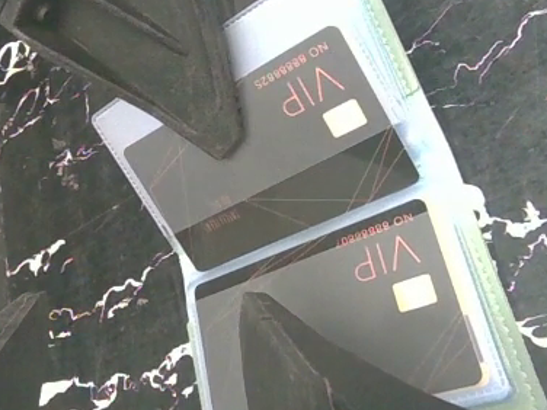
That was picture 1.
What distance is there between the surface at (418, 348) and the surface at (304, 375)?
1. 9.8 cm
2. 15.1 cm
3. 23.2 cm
1. 9.8 cm
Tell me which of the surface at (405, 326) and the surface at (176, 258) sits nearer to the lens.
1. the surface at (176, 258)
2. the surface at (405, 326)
2. the surface at (405, 326)
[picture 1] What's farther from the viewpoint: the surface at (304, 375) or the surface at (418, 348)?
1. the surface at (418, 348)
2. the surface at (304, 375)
1. the surface at (418, 348)
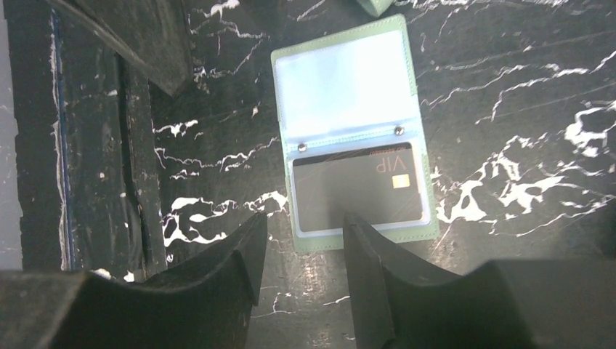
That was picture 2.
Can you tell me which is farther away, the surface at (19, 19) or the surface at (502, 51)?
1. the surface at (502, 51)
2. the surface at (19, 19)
2. the surface at (19, 19)
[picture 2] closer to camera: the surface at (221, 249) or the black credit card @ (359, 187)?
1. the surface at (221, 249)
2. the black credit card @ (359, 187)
1. the surface at (221, 249)
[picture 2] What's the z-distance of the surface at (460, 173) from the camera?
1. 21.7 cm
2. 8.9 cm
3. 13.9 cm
1. 21.7 cm
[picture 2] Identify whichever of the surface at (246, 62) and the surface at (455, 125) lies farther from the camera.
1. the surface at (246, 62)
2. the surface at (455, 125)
1. the surface at (246, 62)
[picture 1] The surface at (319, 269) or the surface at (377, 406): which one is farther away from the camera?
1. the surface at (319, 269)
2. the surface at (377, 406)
1. the surface at (319, 269)
